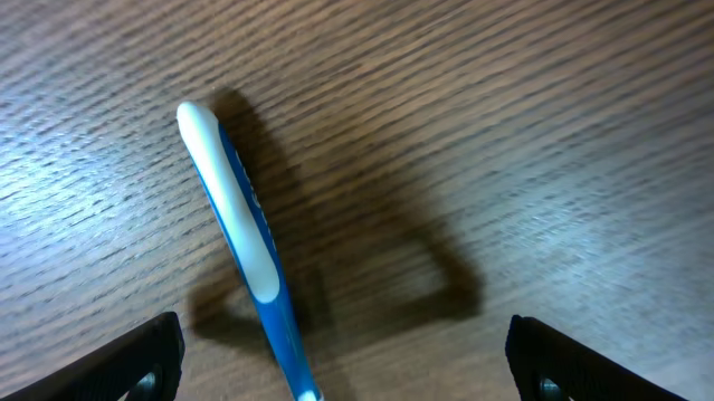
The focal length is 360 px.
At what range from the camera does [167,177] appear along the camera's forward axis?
0.291ft

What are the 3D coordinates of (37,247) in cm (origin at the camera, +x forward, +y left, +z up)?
(9.2, 8.2, -1.2)

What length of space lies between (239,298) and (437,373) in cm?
6.5

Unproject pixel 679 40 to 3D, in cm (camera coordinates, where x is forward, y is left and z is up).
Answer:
(8.8, -7.8, 3.9)

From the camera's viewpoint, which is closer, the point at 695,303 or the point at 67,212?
the point at 67,212

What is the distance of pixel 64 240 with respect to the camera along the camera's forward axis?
0.092 m

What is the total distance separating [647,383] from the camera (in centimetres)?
6.1

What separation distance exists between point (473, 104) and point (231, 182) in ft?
0.197

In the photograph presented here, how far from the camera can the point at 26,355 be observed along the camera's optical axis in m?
0.101

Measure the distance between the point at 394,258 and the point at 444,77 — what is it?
48 mm

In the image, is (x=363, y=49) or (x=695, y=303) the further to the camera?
(x=695, y=303)

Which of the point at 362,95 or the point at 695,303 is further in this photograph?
the point at 695,303

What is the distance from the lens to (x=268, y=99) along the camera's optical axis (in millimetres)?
85

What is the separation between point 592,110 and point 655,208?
3.6cm

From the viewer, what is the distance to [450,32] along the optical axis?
8.4 cm

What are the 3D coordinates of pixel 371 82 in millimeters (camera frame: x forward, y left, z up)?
(86, -3, 28)

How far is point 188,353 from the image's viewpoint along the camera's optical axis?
0.104m

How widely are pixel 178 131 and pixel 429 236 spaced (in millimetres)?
69

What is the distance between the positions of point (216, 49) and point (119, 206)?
1.82 inches

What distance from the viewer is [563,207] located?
9.9 cm

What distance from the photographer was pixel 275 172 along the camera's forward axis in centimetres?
9.0
